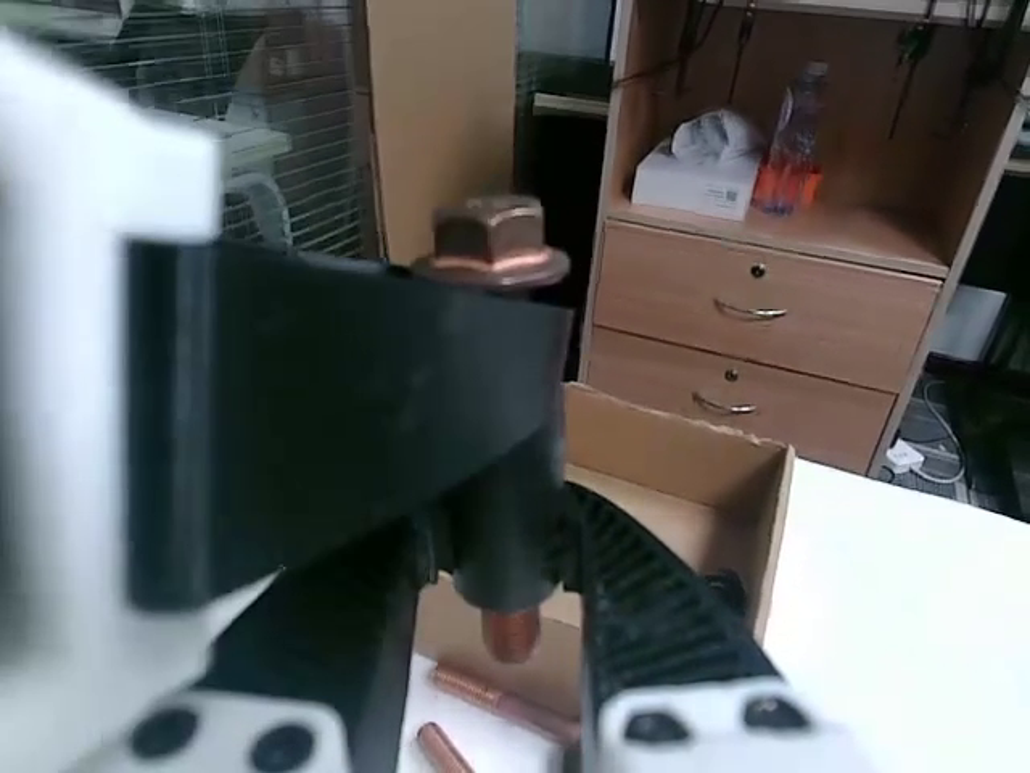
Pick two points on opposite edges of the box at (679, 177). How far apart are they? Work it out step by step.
True span ≈ 18.8 cm
Edges: (637, 171), (753, 188)
Span in pixels = √((753 - 637)² + (188 - 171)²) = 117 px
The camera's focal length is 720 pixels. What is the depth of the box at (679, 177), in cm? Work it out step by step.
Distance = focal length · true span / span in pixels = 720 · 18.8 / 117 = 115.7 cm
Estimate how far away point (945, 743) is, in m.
0.286
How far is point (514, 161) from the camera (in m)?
1.571
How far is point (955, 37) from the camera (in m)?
1.069
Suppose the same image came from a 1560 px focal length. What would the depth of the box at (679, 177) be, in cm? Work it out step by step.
Distance = focal length · true span / span in pixels = 1560 · 18.8 / 117 = 250.7 cm
